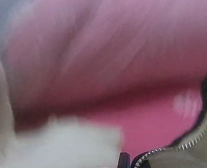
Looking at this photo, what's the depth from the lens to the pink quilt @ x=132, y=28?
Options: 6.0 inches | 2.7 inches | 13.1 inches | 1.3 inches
13.1 inches
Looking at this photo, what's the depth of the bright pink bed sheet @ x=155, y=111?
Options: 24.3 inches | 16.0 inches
16.0 inches
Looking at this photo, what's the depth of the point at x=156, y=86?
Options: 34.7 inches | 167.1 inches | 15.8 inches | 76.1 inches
15.8 inches
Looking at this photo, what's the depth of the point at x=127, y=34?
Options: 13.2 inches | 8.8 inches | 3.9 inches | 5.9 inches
13.2 inches
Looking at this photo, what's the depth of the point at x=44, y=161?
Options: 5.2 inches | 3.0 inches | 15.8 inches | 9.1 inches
9.1 inches
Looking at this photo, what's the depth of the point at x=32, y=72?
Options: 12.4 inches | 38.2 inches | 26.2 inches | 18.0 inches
12.4 inches
